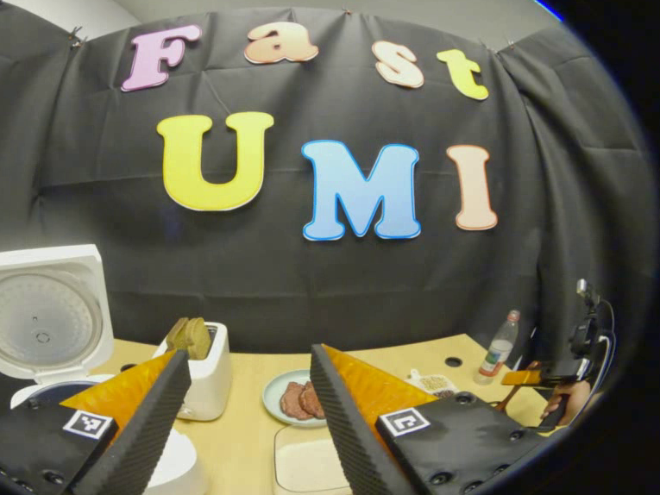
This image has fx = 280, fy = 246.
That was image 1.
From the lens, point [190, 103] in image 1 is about 674mm away.
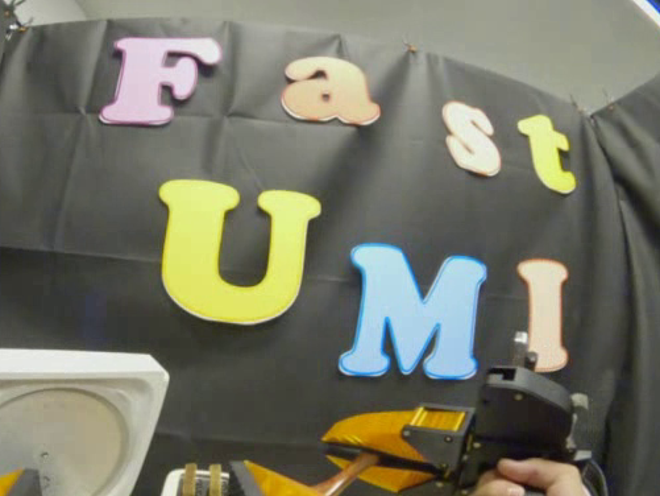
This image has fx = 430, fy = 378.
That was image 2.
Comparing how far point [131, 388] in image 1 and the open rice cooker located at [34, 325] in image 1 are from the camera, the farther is the open rice cooker located at [34, 325] in image 1.
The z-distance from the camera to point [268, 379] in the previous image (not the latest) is 644mm.
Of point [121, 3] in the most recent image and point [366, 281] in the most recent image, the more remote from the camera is point [121, 3] in the most recent image.
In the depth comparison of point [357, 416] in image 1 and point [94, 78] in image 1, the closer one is point [357, 416] in image 1.
